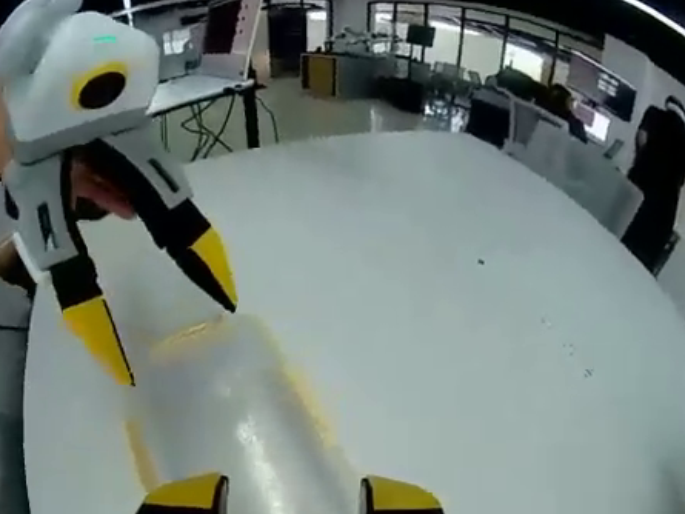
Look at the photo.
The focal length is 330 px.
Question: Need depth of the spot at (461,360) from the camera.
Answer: 301 mm

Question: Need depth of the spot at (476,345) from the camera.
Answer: 319 mm

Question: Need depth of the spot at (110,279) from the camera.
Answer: 334 mm

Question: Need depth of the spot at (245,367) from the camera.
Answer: 267 mm

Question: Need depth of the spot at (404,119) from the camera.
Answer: 4196 mm

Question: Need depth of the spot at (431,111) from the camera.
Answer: 4919 mm

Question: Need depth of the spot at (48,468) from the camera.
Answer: 146 mm

